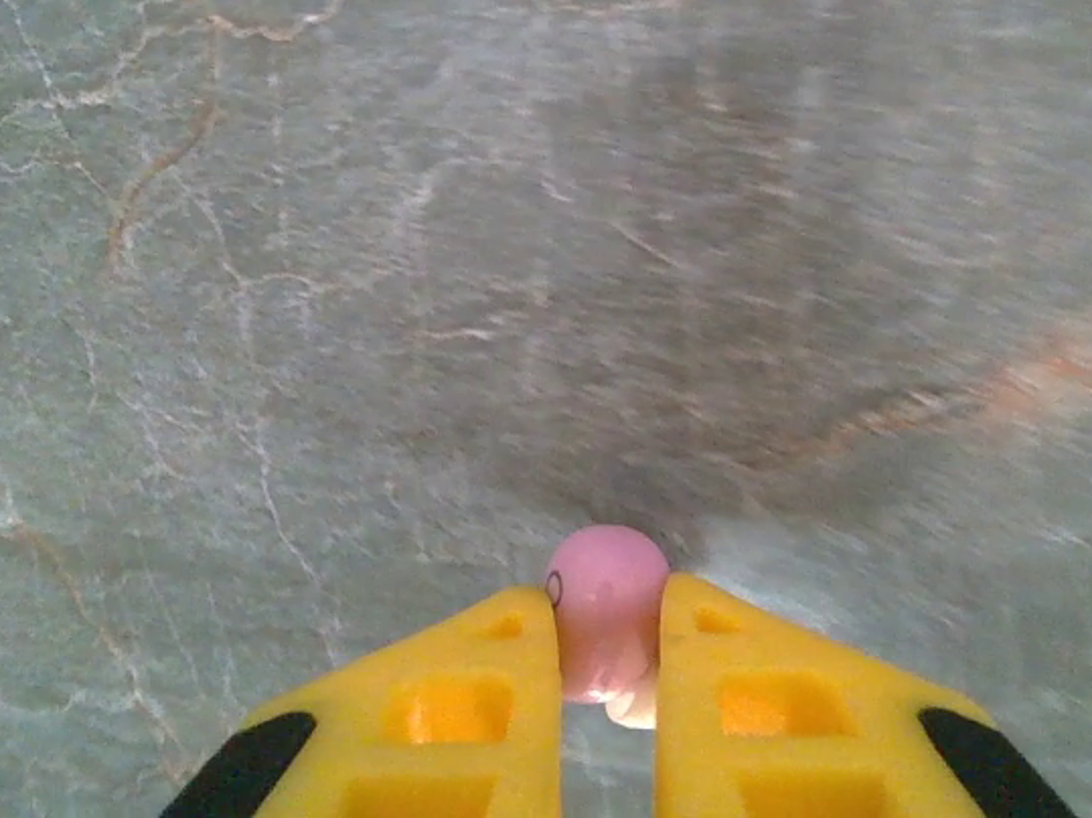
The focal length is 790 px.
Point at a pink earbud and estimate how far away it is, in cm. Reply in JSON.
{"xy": [610, 614], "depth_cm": 8.7}
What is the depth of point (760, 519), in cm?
10.6
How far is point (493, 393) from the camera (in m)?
0.11
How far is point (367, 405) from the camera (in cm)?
11.1
